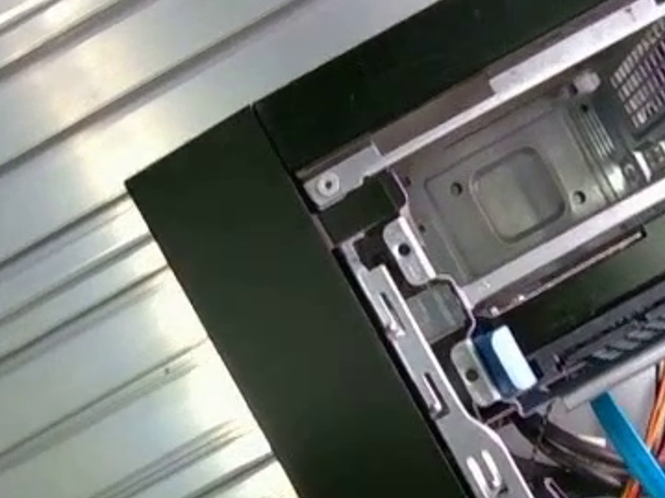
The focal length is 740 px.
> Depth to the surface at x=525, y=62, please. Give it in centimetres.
Its depth is about 17.9cm.
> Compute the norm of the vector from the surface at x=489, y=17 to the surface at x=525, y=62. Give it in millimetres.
Looks like 14mm.
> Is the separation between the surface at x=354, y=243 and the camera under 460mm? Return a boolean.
True
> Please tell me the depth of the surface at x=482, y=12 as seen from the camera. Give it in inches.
Roughly 6.9in.
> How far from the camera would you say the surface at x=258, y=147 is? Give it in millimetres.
180mm.
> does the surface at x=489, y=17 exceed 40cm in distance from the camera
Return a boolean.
False
